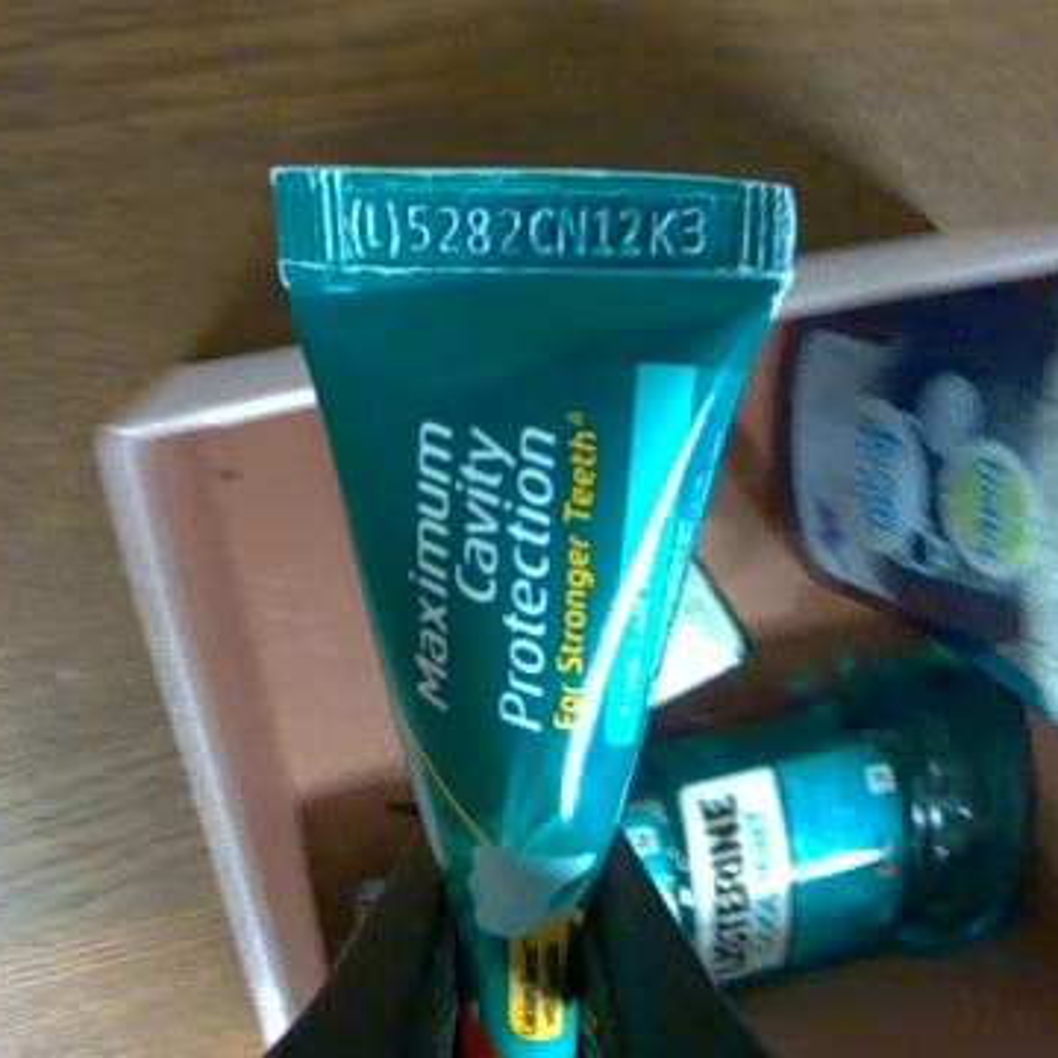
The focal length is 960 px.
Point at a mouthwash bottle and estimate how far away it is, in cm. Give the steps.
Pixel: (824, 824)
Endpoints: (805, 708), (870, 946)
Size in pixels = √((870 - 805)² + (946 - 708)²) = 247 px
Physical size ≈ 6.7 cm
Depth = focal length · physical size / size in pixels = 960 · 6.7 / 247 = 26.0 cm
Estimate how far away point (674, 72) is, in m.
0.218
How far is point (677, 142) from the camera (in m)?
0.222
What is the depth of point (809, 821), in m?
0.236
